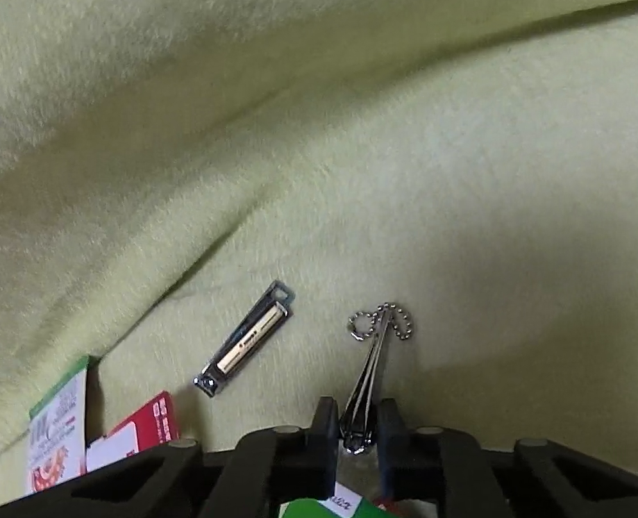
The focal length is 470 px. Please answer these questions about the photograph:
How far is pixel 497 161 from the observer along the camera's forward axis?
192 millimetres

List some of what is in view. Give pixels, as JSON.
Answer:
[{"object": "chained nail clipper", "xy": [372, 369]}]

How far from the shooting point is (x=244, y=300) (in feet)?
0.793

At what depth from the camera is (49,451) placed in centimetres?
25.4

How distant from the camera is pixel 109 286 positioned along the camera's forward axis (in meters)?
0.254

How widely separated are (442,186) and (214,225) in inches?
4.65

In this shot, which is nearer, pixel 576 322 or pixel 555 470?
pixel 555 470

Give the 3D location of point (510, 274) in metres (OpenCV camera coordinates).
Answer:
(0.070, 0.005, 0.168)

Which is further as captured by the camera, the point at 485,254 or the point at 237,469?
the point at 485,254

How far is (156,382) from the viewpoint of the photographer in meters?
0.244

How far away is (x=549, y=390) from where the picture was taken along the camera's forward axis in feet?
0.464

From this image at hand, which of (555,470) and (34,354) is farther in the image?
(34,354)

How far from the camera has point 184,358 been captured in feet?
0.795

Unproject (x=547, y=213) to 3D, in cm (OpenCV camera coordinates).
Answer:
(8.7, -1.8, 16.9)

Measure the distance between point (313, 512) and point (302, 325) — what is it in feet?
0.321

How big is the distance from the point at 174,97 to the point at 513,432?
0.170m

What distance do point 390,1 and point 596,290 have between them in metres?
0.127

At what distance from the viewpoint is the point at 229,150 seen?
0.215 metres
